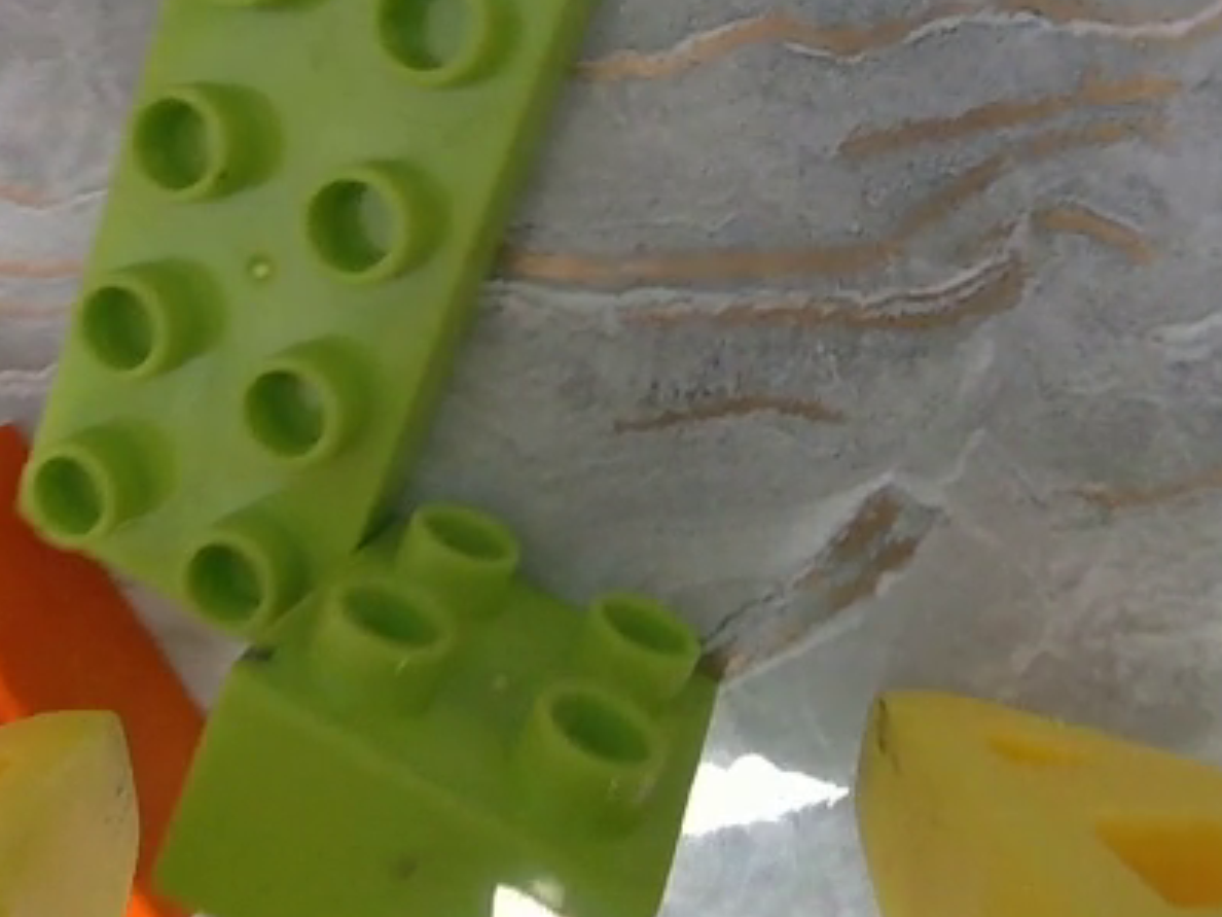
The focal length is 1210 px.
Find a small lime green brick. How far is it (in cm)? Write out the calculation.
Location: (445, 801)
Opposite edges: (233, 674), (661, 888)
Apparent span = √((661 − 233)² + (888 − 674)²) = 479 px
True span ≈ 3.2 cm
Distance = focal length × true span / apparent span = 1210 × 3.2 / 479 = 8.1 cm
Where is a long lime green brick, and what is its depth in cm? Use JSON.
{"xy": [313, 273], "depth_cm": 9.6}
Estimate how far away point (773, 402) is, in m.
0.096
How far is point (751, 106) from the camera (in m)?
0.093
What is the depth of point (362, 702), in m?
0.081
